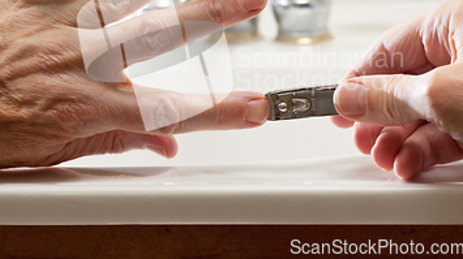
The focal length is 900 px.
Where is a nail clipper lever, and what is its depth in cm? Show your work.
Pixel: (300, 103)
Edges: (268, 107), (333, 99)
Apparent size = sqrt((333 - 268)**2 + (107 - 99)**2) = 65 px
True size ~ 3.2 cm
Depth = focal length * true size / apparent size = 900 * 3.2 / 65 = 44.3 cm
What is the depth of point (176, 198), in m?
0.381
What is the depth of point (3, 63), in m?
0.444
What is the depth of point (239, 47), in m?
0.679
